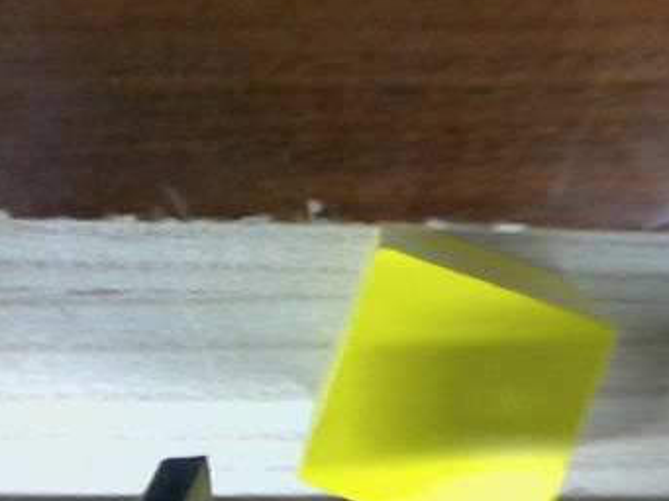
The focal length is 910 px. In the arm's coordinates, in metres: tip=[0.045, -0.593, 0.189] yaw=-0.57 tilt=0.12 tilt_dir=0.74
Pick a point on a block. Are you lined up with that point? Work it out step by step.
Block: at (456, 397)
Spot straight below the gripper: (468, 421)
Error right in the picture ≈ -0.002 m
Error up in the picture ≈ 0.006 m
Picture right, in the arm's axes = (cos(yaw), sin(yaw)) = (cos(-0.57), sin(-0.57)) = (0.842, -0.540)
Picture up, in the arm's axes = (-sin(yaw), cos(yaw)) = (0.540, 0.842)
Move = error right × picture right + error up × picture up = -0.002 × (0.842, -0.540) + 0.006 × (0.540, 0.842) = (0.002, 0.006) m
Target = tip + move = (0.045, -0.593) + (0.002, 0.006) = (0.047, -0.587) m
Length of the move = √(0.002² + 0.006²) = 0.006 m
Lined up (within 0.02 m)? 0.006 < 0.02, so yes
